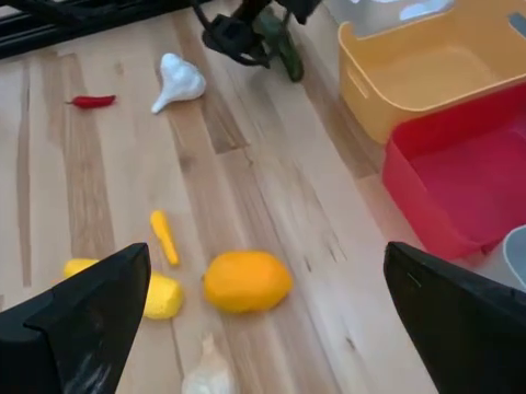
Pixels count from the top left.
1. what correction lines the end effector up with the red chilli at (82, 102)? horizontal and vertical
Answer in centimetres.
21.1 centimeters to the left; 1.1 centimeters up
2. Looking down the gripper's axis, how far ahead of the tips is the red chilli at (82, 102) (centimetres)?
approx. 38.4 centimeters
